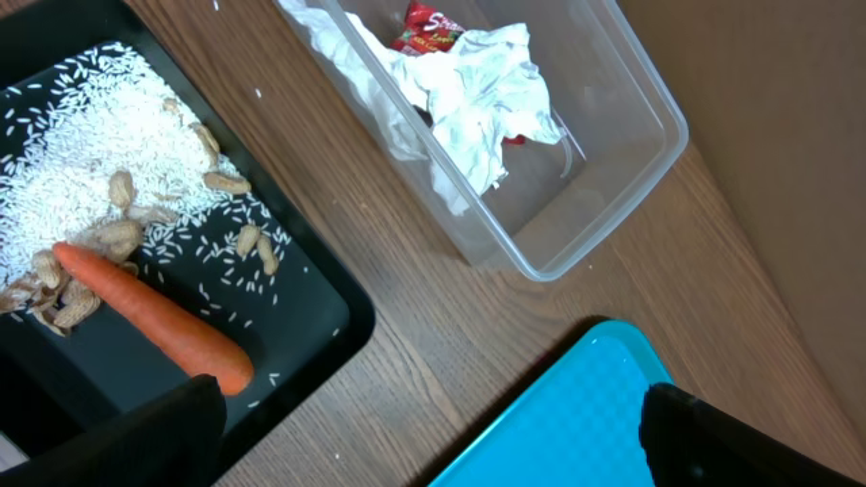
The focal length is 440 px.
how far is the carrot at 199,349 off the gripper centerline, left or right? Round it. Around 14 centimetres left.
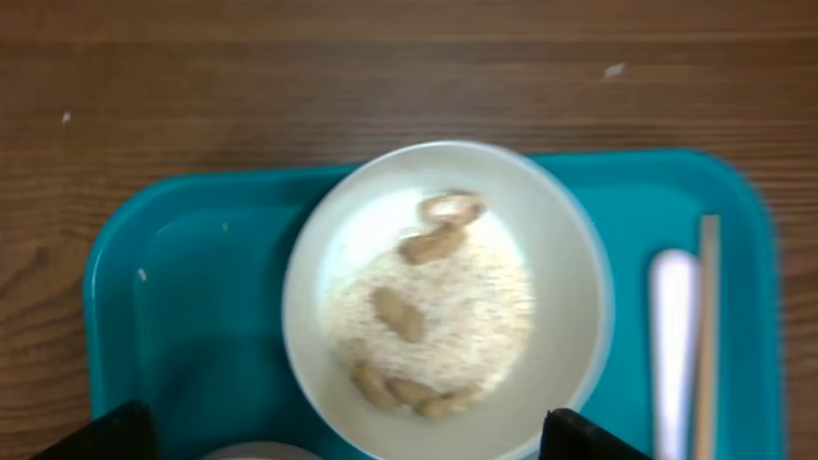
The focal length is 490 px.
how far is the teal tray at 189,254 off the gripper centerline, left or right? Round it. Around 7 centimetres left.
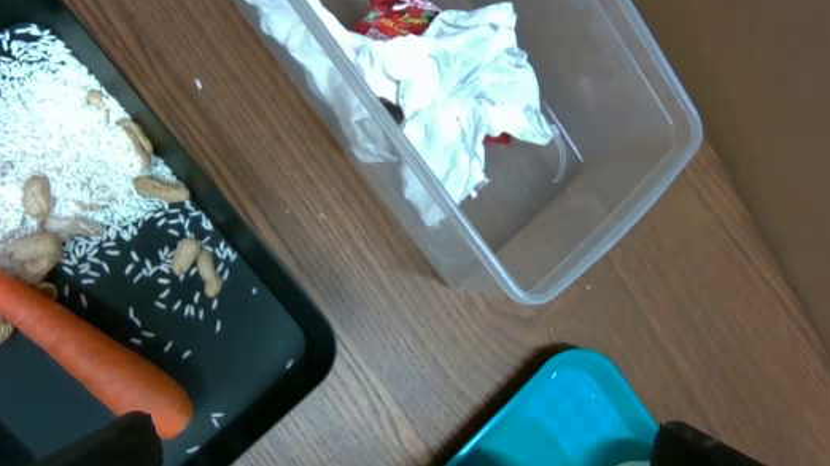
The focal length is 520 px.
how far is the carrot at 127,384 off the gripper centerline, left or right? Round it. Around 14 centimetres left.
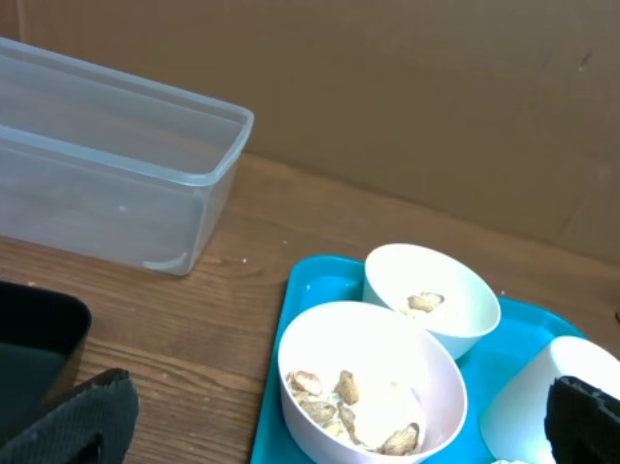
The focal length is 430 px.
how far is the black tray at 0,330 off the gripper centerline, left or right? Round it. Around 20 centimetres left.
